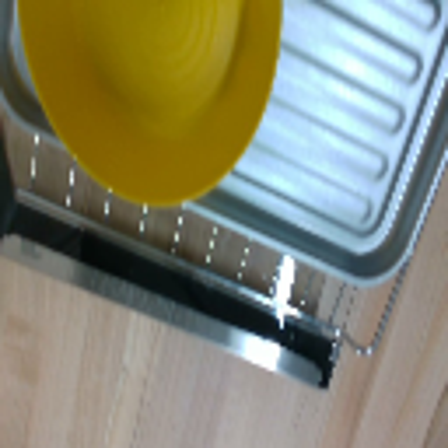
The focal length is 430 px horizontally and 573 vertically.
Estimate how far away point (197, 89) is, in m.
0.243
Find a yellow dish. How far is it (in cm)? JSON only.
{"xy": [159, 103], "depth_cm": 24.4}
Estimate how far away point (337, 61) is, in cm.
23.7
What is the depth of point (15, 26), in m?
0.243
